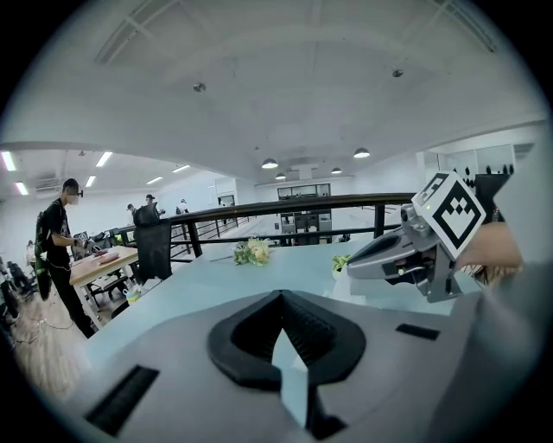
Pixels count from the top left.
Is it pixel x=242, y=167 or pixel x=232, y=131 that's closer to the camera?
pixel x=232, y=131
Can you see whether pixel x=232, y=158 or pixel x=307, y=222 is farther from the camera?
pixel x=307, y=222
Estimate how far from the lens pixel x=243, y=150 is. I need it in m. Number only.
4.6
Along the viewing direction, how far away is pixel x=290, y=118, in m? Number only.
3.1
